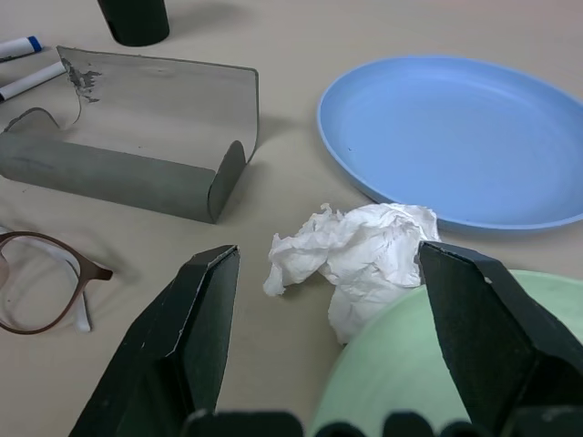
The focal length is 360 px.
Q1. I want to know how far the spot at pixel (x=143, y=230) is from the camera. [mm]
A1. ~216mm

Q2. What is the distance between the camera and the spot at pixel (x=176, y=336)? [mm]
A2. ~62mm

Q3. How much distance lies between the spot at pixel (x=199, y=144) and the spot at pixel (x=143, y=230), point to point? [mm]
A3. ~83mm

Q4. Which is the more distant of the spot at pixel (x=199, y=144) and the spot at pixel (x=18, y=224)?
A4. the spot at pixel (x=199, y=144)

Q5. Along the viewing direction, how far away is the spot at pixel (x=84, y=63)? [mm]
A5. ~266mm

Q6. Check whether the distance from the camera to the spot at pixel (x=103, y=335) exceeds 100mm. Reply YES or NO.
A6. YES

Q7. Estimate how far from the lens the spot at pixel (x=348, y=335) is. [mm]
A7. ~163mm

